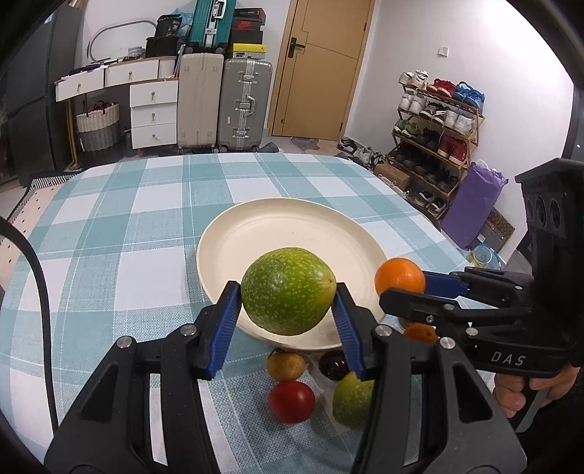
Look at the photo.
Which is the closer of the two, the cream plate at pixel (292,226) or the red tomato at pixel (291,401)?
The red tomato is the nearer one.
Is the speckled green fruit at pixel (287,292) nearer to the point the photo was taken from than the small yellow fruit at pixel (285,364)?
Yes.
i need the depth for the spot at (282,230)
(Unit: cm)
I'd say 27.4 centimeters.
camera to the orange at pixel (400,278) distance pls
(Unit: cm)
I'd say 14.3 centimeters.
